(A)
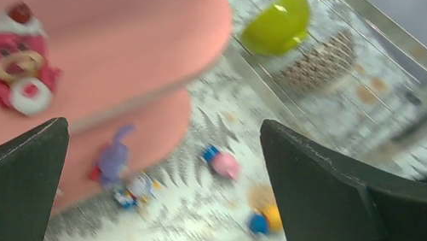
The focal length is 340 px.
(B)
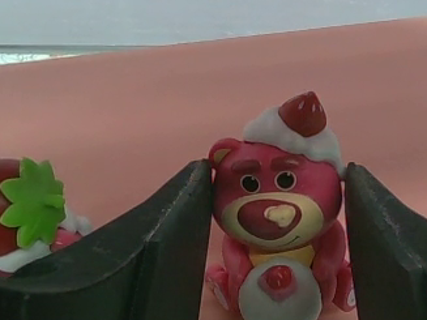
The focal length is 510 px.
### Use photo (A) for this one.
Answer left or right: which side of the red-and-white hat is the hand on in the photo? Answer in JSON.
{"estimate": "right"}

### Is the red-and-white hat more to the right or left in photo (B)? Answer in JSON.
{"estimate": "right"}

